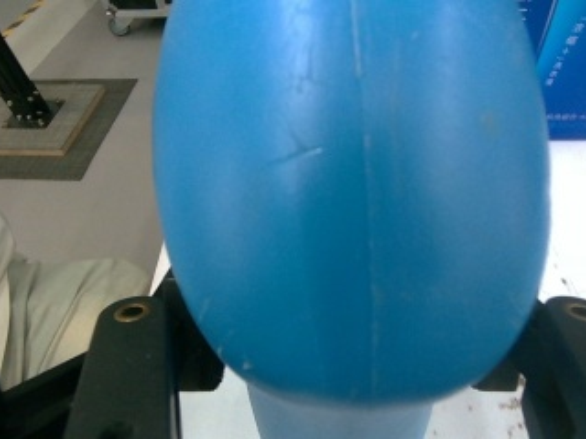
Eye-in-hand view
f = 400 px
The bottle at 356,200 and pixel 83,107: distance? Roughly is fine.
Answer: Approximately 1778 mm
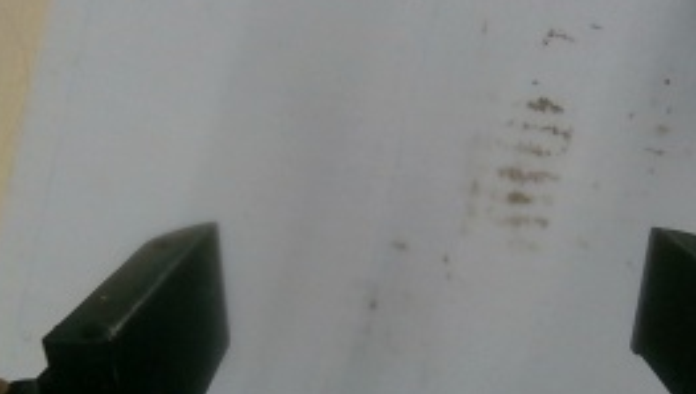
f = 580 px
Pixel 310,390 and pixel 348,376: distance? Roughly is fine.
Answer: Approximately 20 mm
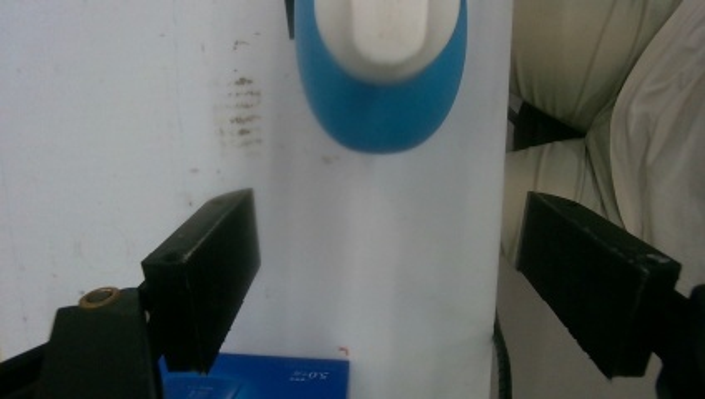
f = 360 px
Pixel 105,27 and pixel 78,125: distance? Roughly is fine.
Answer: Approximately 94 mm
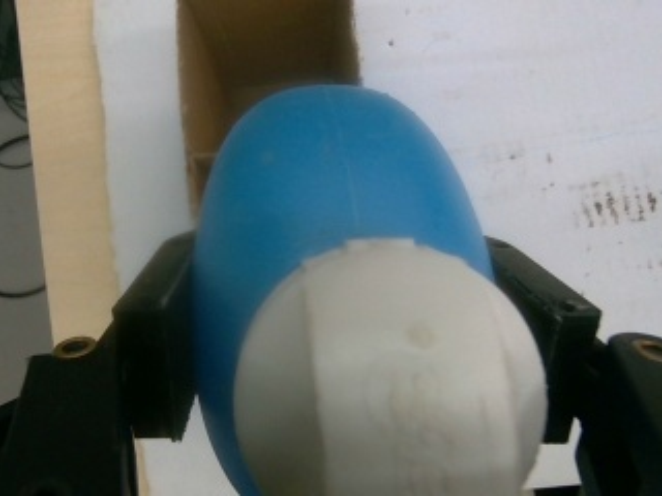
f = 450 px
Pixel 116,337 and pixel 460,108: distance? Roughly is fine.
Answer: Approximately 398 mm
